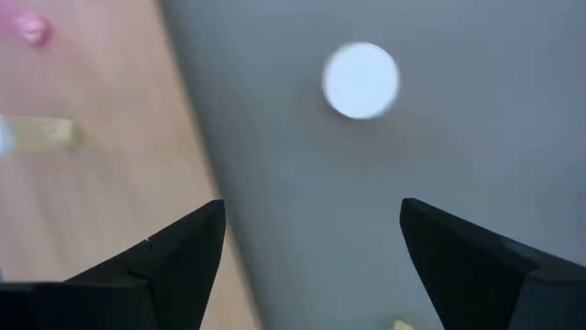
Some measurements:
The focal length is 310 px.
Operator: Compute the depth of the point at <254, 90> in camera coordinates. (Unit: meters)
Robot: 0.26
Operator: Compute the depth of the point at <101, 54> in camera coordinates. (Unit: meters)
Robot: 0.22
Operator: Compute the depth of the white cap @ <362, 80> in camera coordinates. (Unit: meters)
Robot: 0.18
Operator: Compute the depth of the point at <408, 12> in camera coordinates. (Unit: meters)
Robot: 0.24
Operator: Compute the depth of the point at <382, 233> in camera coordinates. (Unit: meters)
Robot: 0.26
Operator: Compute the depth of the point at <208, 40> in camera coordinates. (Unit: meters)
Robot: 0.26
